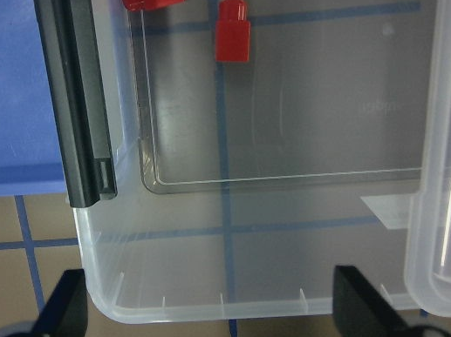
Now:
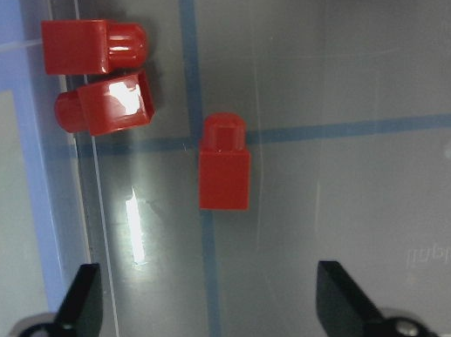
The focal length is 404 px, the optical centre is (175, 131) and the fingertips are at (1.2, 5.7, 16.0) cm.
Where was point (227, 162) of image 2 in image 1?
[234, 27]
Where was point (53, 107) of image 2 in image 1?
out of view
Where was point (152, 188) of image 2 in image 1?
[181, 57]
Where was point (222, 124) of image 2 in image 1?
[231, 2]
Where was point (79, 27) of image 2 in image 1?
out of view
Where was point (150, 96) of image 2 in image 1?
out of view
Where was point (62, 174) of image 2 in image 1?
[122, 45]
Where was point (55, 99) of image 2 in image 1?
out of view
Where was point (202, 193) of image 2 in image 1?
[218, 50]
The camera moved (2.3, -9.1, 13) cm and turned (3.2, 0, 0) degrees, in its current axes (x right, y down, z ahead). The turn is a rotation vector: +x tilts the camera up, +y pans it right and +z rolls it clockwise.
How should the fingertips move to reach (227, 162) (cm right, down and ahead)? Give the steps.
In image 1: (234, 27)
Lens distortion: small
Without the rotation = (234, 27) rotated by (-3.2, 0, 0) degrees = (233, 51)
Parallax in y = 51 − 162 = -111 px
Pixels from centre = 51 − 131 = -80 px
Depth = (focal length × move down − pixels from centre × move ahead) / parallax = (404 × (-9.1) − (-80) × 13) / (-111) = (-3676.4 − (-1040)) / (-111) = -2636.4 / (-111) = 23.8 cm
Right of the camera = (x − centre x) × depth / focal length = (227 − 175) × 23.8 / 404 = 3.1 cm
Down from the camera = (y − centre y) × depth / focal length = (162 − 131) × 23.8 / 404 = 1.8 cm
From the fingertips = (right, down, depth) − fingertips = (3.1, 1.8, 23.8) − (1.2, 5.7, 16.0) = (1.9, -3.9, 7.8) cm
Between the fingers? no
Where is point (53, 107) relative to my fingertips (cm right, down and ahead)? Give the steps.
In image 1: out of view, so can't triangulate
Depth ≈ 24.6 cm
Right of the camera = (x − centre x) × depth / focal length = (53 − 175) × 24.6 / 404 = -7.4 cm
Down from the camera = (y − centre y) × depth / focal length = (107 − 131) × 24.6 / 404 = -1.5 cm
From the fingertips = (right, down, depth) − fingertips = (-7.4, -1.5, 24.6) − (1.2, 5.7, 16.0) = (-8.6, -7.2, 8.6) cm
Between the fingers? no
